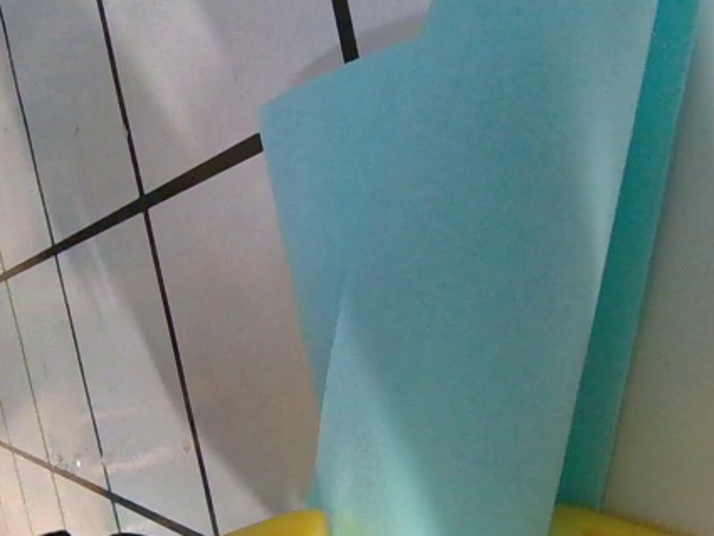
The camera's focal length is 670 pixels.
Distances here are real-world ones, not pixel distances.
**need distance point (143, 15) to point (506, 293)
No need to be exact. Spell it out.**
one hundred twenty-seven millimetres

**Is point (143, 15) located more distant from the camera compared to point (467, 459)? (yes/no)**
yes

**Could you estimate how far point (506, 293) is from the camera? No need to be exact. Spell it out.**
eighty-five millimetres

